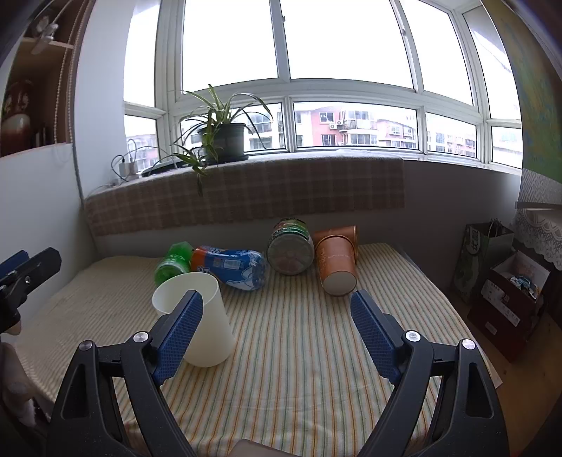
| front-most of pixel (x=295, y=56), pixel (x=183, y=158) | pixel (x=183, y=158) |
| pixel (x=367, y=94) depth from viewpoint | 99 centimetres |
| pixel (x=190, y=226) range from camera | 51 centimetres |
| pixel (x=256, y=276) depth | 33 centimetres |
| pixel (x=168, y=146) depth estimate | 108 centimetres |
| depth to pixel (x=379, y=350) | 7 centimetres |
